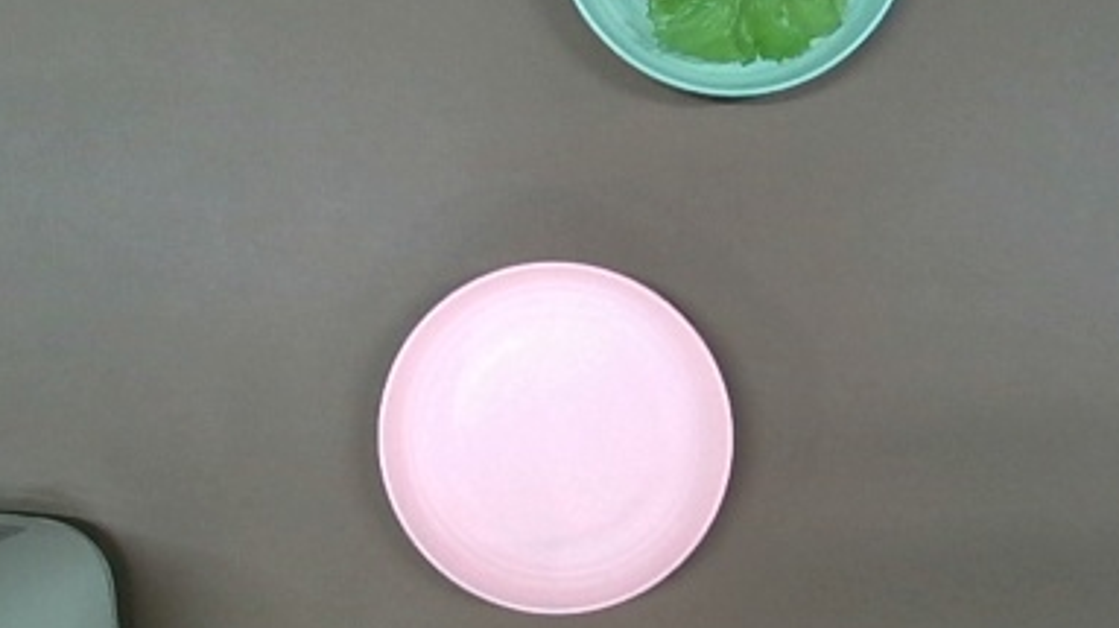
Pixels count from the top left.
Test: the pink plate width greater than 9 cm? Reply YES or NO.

YES

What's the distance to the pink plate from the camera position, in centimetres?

63.8 cm

